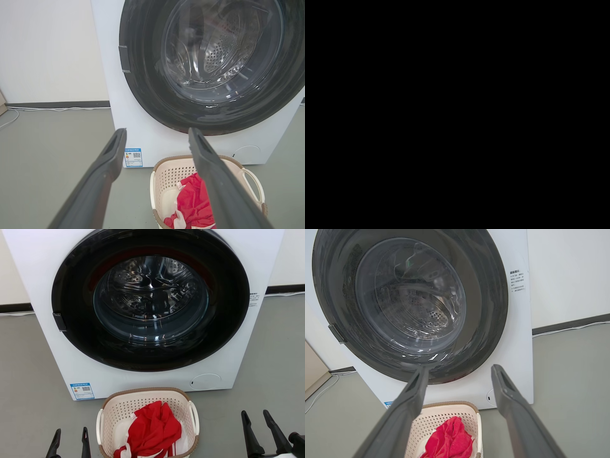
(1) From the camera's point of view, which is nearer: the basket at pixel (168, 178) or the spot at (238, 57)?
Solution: spot at (238, 57)
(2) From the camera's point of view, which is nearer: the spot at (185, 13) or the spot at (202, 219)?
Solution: spot at (185, 13)
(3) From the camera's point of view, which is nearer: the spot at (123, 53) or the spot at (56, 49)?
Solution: spot at (123, 53)
